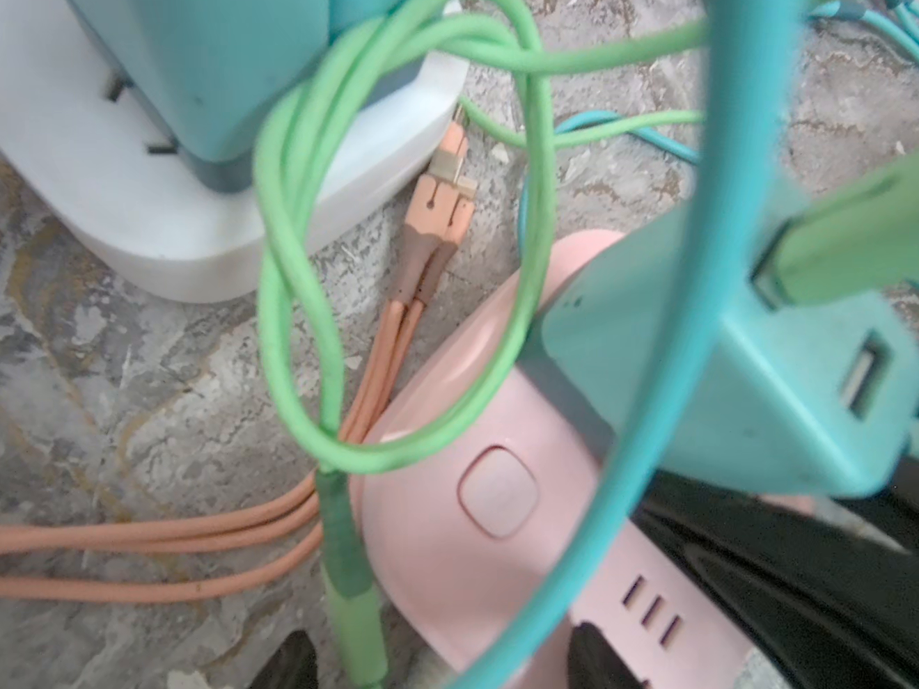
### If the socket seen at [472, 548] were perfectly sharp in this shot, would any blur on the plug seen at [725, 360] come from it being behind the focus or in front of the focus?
in front of the focus

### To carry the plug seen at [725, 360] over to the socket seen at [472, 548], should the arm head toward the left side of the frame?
yes

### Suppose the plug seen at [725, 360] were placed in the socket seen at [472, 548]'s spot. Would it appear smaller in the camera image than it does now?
yes

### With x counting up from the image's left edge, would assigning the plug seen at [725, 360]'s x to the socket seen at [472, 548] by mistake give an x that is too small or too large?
too large

